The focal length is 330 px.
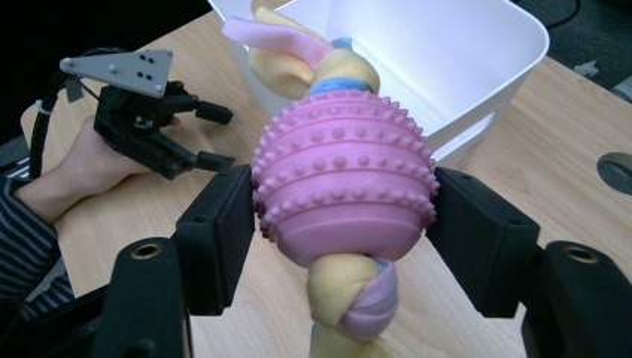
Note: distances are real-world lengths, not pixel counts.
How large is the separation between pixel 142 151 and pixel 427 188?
0.956ft

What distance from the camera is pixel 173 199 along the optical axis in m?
0.363

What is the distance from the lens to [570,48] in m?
1.275

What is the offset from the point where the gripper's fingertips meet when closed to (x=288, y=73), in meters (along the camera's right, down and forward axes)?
(-0.019, -0.047, 0.014)

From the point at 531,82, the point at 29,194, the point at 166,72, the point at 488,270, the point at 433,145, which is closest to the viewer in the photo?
the point at 488,270

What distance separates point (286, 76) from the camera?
130mm

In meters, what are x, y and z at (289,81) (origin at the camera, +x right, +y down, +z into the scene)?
(-0.010, -0.040, 0.133)

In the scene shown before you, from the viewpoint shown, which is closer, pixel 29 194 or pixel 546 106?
pixel 29 194

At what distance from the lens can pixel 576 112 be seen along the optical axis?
364mm

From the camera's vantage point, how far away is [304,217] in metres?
0.079

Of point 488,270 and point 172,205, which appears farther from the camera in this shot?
point 172,205

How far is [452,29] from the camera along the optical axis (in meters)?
0.299

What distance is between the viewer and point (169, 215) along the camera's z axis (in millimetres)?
354

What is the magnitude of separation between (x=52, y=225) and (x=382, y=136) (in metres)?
0.417

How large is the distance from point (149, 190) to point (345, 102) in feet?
1.153

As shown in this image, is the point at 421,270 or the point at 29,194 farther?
the point at 29,194

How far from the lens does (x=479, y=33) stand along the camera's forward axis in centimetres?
27.7

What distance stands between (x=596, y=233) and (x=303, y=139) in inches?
13.68

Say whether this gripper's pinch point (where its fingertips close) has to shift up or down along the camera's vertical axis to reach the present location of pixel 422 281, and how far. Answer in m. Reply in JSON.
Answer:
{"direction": "down", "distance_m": 0.087}

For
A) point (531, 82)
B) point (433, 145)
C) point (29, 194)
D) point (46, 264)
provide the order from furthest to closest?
1. point (531, 82)
2. point (46, 264)
3. point (29, 194)
4. point (433, 145)

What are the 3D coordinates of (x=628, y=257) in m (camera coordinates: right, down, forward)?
(0.278, 0.070, 0.287)

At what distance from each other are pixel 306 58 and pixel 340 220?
0.072 m

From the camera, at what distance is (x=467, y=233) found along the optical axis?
0.082 metres

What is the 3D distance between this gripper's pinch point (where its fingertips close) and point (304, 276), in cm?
21.4

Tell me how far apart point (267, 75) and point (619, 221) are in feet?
1.173

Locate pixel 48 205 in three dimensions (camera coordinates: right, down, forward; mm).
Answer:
(-282, 28, 340)

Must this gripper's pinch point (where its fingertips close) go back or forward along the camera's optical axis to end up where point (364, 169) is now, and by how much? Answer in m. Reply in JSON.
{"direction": "back", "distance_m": 0.035}
